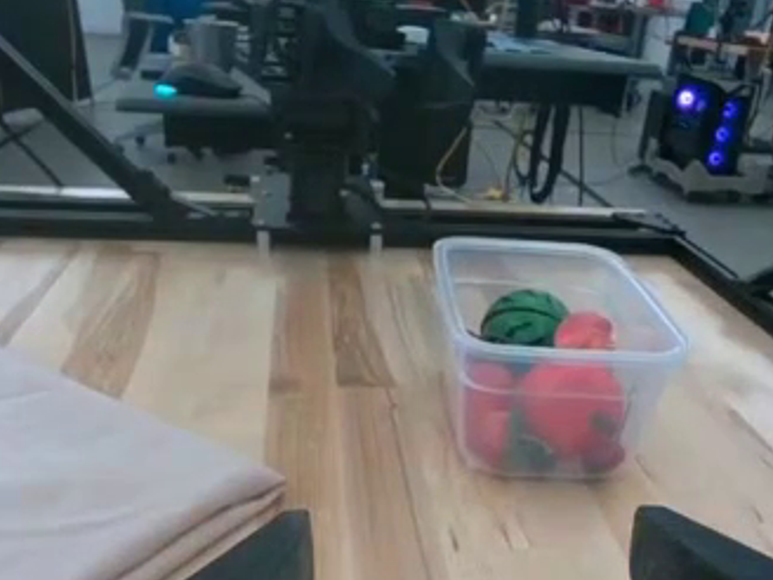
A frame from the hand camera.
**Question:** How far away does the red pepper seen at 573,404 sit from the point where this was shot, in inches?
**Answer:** 15.3

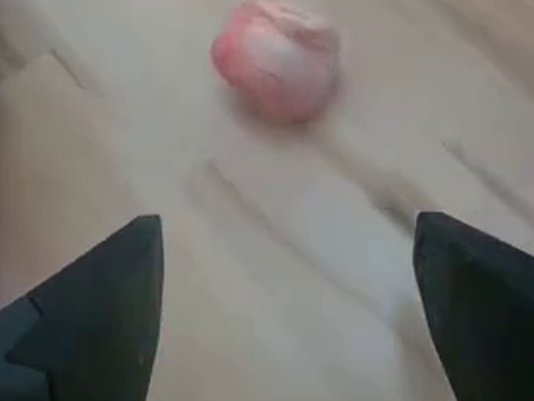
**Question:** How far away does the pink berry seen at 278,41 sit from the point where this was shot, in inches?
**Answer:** 5.8

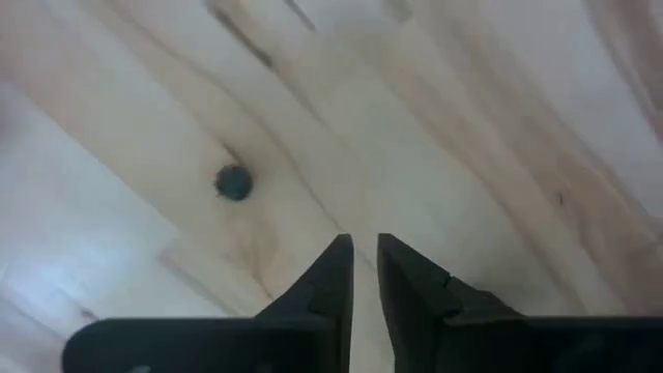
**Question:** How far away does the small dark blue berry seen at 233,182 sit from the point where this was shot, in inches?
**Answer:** 5.4

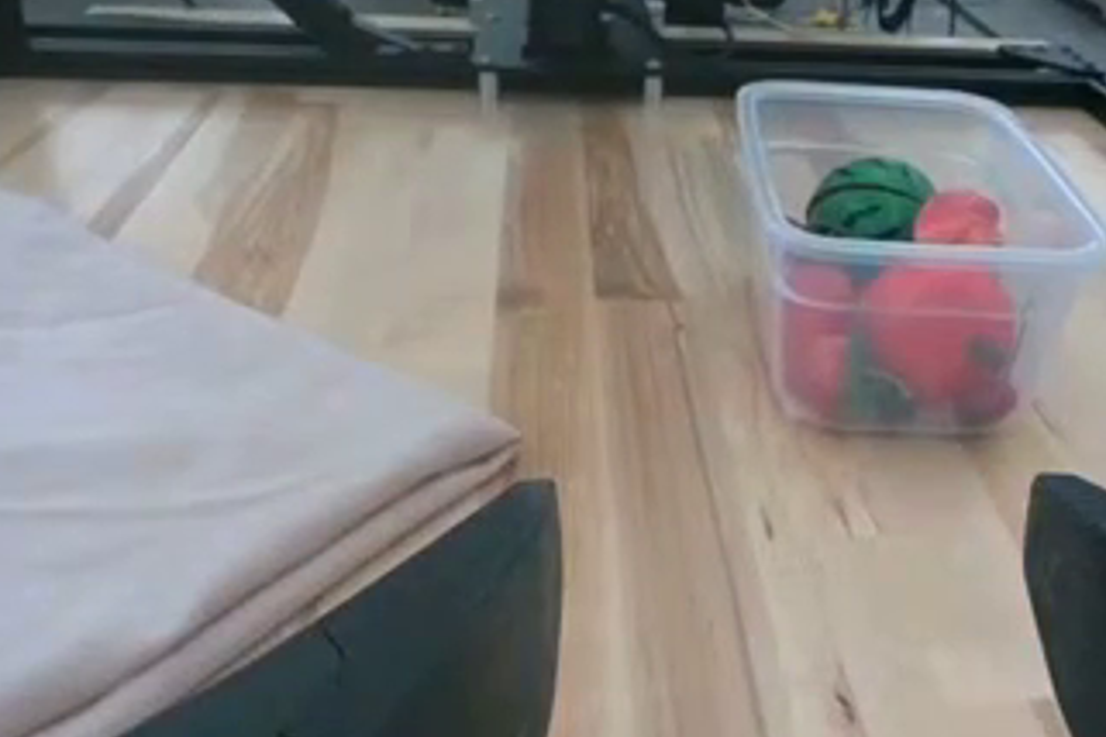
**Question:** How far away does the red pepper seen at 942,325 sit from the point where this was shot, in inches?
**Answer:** 15.3

